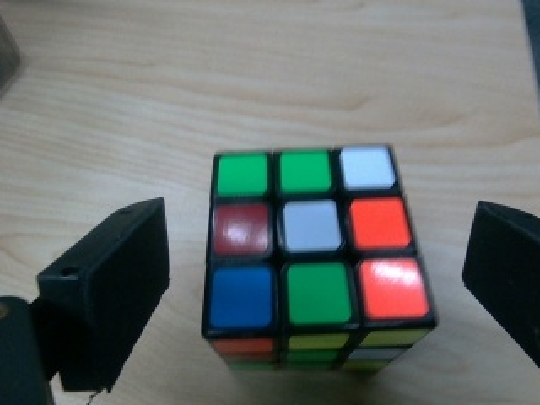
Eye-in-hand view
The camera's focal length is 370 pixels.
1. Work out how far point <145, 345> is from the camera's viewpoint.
Roughly 5.5 inches.
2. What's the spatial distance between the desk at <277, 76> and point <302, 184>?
Roughly 5.2 inches.
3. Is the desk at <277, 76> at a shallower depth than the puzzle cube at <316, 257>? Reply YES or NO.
NO.
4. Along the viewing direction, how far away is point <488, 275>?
Roughly 3.2 inches.
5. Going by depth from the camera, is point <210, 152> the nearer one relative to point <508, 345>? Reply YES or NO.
NO.
